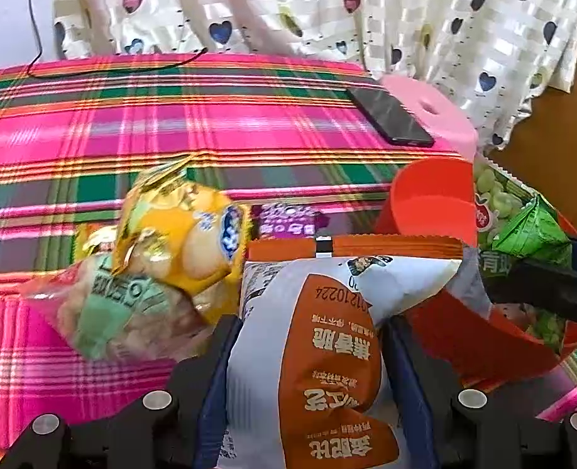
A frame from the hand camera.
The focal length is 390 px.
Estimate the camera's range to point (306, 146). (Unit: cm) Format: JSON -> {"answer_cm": 42.1}
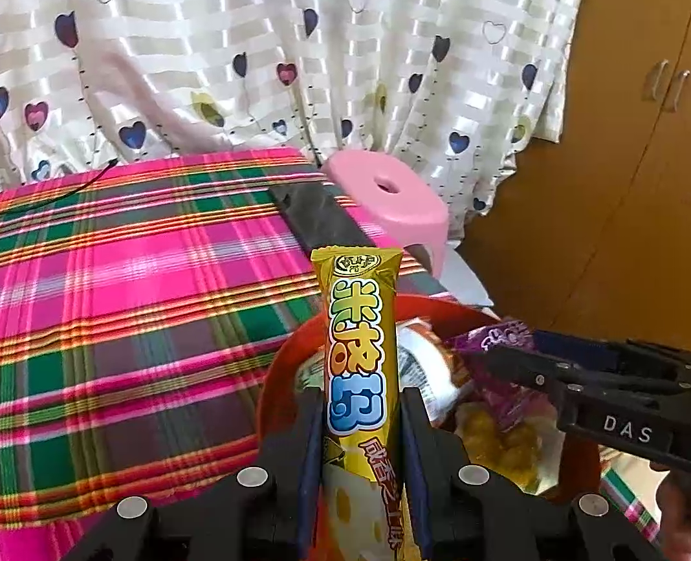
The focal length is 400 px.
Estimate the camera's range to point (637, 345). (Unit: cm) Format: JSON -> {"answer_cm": 18.9}
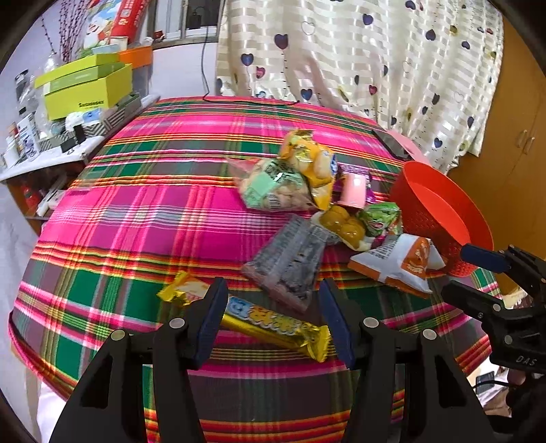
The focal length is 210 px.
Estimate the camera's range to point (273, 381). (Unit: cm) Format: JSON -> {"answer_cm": 12.7}
